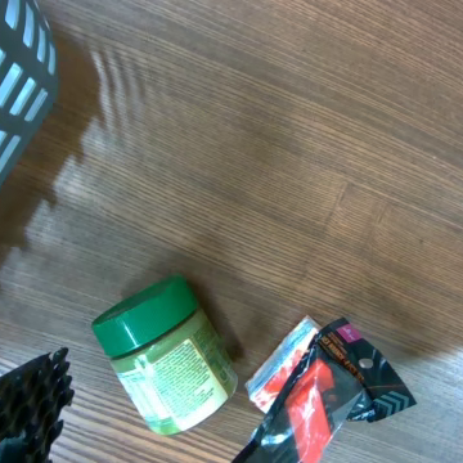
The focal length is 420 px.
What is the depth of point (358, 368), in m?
0.295
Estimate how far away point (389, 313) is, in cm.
33.7
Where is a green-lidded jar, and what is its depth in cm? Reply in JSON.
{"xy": [158, 340], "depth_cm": 24.4}
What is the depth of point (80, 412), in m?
0.303
